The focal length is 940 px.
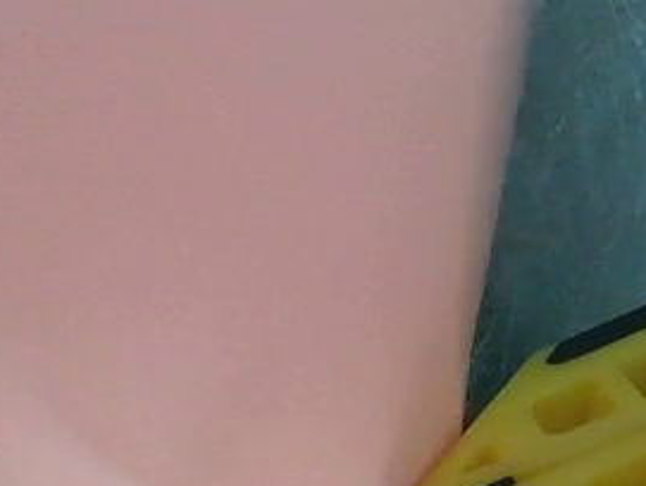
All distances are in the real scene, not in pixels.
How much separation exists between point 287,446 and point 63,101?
4.7cm

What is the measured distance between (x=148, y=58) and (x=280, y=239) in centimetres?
2.6

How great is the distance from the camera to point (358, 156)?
12.1 cm

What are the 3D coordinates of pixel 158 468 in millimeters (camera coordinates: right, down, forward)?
(-16, 22, 89)

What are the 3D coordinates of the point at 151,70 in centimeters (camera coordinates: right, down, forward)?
(-1.7, -1.7, 9.2)

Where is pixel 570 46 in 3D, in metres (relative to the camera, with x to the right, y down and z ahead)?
(0.043, -0.034, 0.177)

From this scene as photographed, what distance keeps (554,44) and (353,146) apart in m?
0.066

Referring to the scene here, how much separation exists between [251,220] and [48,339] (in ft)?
0.100

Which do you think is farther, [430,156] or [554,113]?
[554,113]

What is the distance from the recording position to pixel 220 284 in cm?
9.8

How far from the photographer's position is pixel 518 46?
16.0cm

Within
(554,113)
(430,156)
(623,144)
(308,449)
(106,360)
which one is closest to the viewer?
(106,360)

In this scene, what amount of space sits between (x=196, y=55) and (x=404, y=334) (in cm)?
5.0

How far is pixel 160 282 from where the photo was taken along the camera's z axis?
9.1 cm

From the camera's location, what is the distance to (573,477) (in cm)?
11.7

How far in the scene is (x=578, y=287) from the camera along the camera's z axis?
0.178m

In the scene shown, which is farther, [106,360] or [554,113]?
[554,113]

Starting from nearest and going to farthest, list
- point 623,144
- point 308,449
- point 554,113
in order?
point 308,449, point 554,113, point 623,144

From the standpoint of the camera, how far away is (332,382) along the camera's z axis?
114 millimetres

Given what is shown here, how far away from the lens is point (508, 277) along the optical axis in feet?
0.511

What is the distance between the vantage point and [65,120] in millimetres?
82

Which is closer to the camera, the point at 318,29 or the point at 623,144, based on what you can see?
the point at 318,29

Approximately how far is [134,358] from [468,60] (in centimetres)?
8.0
